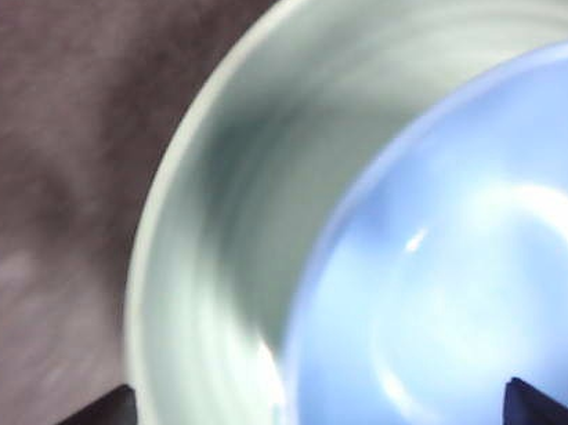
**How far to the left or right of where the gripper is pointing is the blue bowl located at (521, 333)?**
Approximately 5.8 centimetres to the right.

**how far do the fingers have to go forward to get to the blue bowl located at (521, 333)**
About 6.1 centimetres along the axis.

